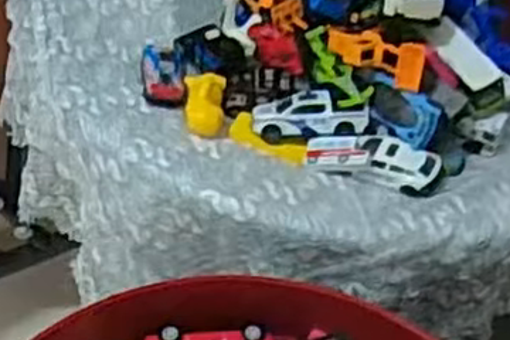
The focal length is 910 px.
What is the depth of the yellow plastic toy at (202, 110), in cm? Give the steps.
Opposite edges: (205, 73), (207, 138)
Actual size ≈ 4.8 cm
Size in the image = √((207 - 205)² + (138 - 73)²) = 65 px
Depth = focal length · actual size / size in the image = 910 · 4.8 / 65 = 67.2 cm
